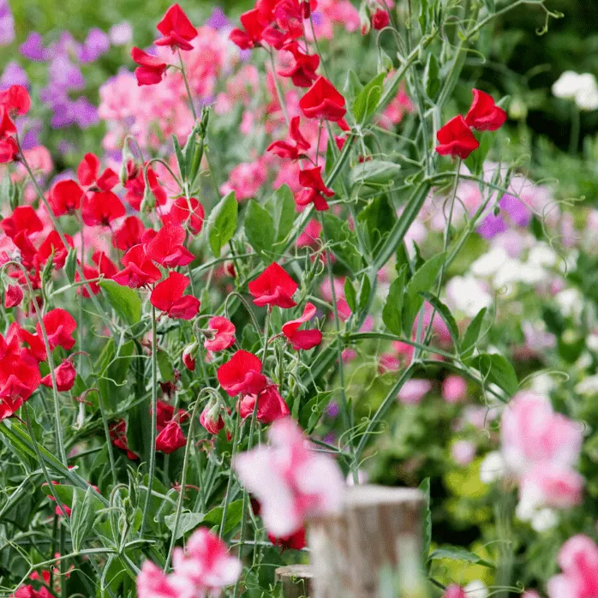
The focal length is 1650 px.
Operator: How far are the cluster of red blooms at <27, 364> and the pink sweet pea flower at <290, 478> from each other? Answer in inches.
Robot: Approximately 15.8 inches
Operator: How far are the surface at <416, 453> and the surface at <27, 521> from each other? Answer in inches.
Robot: Approximately 57.3 inches
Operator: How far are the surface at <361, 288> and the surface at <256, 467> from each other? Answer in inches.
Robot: Approximately 19.1 inches
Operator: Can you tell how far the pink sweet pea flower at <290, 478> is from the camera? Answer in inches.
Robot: Approximately 31.0 inches
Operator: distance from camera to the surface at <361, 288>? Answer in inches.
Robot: Approximately 48.9 inches
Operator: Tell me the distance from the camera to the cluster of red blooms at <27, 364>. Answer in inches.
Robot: Approximately 45.5 inches
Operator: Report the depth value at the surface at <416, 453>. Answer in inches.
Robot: Approximately 105.6 inches
